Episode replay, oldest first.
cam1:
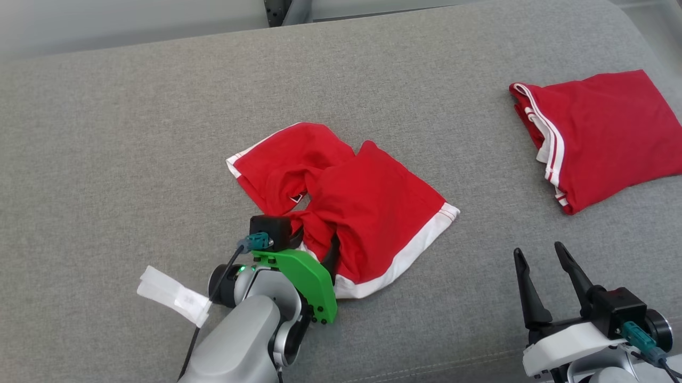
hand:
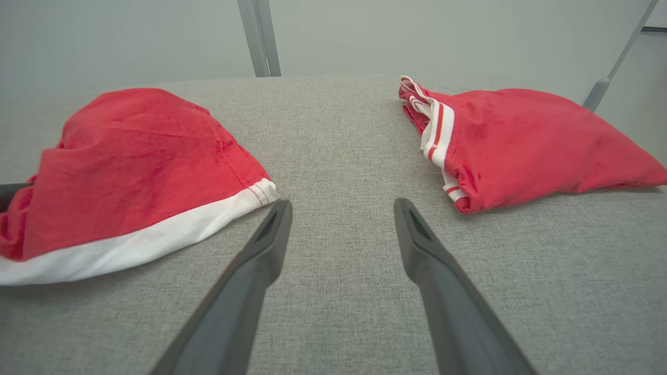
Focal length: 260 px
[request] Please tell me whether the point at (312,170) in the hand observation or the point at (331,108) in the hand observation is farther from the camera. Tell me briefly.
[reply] the point at (331,108) in the hand observation
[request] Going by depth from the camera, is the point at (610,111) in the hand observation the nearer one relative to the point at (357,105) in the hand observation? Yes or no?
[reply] No.
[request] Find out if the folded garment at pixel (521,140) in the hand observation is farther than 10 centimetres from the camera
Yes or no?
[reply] Yes.
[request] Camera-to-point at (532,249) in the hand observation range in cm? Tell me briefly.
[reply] About 17.0 centimetres.
